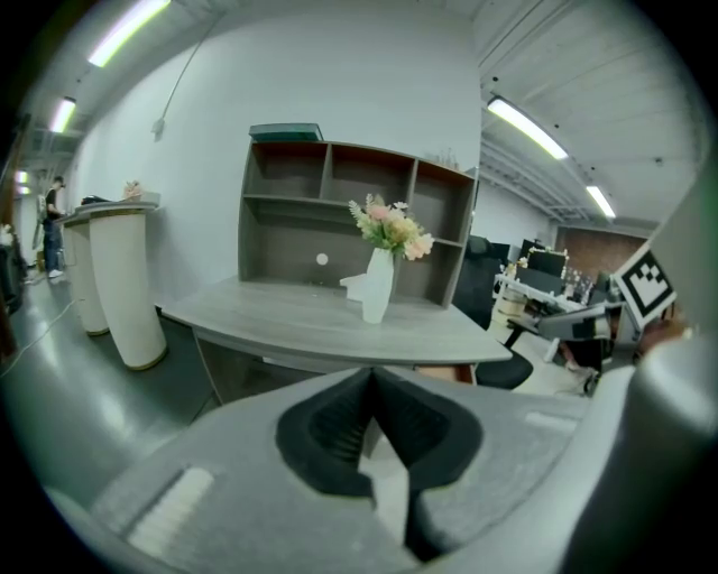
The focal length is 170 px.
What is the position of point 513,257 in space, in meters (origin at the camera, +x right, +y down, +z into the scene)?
(3.398, -0.623, 3.142)

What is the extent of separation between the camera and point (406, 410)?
0.073m

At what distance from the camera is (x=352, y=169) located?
23.67 inches

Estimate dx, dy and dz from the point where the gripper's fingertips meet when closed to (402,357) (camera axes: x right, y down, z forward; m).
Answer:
(0.072, 0.104, 0.236)

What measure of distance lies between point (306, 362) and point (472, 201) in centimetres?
78.0

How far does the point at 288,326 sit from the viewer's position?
15.21 inches

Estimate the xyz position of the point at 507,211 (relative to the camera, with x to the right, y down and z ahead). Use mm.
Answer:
(3102, -1596, 2879)

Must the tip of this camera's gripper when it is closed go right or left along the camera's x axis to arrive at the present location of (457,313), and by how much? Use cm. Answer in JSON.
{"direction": "right", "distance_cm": 37.1}

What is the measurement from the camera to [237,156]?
0.547 meters

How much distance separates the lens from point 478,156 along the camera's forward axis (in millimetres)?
592

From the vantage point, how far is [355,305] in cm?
57.8

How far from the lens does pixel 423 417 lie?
62mm

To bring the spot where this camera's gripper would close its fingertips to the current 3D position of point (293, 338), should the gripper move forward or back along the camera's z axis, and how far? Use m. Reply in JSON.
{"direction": "forward", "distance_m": 0.240}

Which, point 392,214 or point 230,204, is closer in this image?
point 392,214

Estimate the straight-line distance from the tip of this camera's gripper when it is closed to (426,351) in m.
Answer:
0.317

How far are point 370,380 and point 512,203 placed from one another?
4.628 metres

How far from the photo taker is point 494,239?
304.2 centimetres

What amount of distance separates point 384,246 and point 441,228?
42.9 cm

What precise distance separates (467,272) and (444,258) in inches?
17.93

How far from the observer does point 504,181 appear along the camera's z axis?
251.4cm

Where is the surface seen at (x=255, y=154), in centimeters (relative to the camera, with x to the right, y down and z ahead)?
(-41.7, -49.6, 48.2)

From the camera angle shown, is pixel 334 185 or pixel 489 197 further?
pixel 489 197

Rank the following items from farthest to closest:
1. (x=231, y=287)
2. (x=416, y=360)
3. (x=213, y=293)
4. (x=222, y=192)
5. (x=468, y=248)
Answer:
(x=468, y=248) → (x=222, y=192) → (x=231, y=287) → (x=213, y=293) → (x=416, y=360)

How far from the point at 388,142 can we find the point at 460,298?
958 mm

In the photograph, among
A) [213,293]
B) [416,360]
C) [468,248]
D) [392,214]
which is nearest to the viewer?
[416,360]

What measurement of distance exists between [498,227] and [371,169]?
12.338 feet
